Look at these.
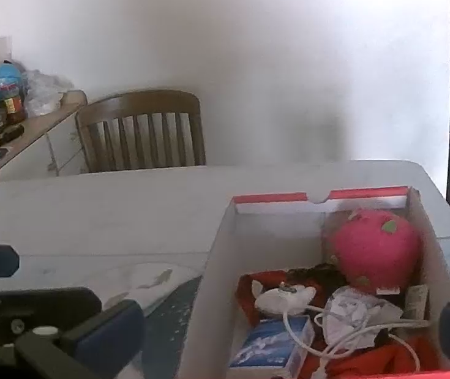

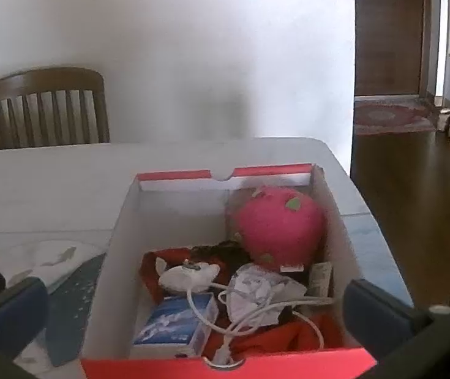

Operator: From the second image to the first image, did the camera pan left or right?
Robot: left
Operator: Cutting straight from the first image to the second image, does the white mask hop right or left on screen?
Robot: left
